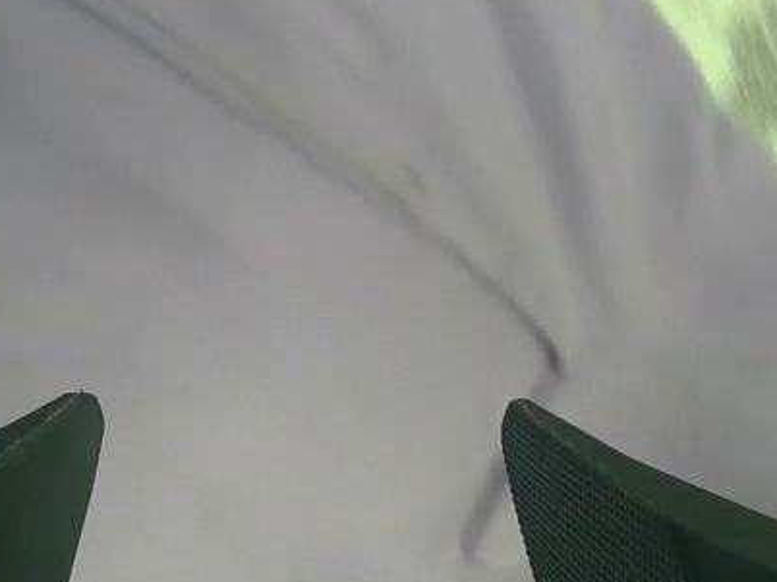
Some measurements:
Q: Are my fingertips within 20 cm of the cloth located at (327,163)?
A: Yes
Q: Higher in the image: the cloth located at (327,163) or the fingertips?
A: The cloth located at (327,163)
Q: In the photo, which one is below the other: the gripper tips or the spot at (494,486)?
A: The spot at (494,486)
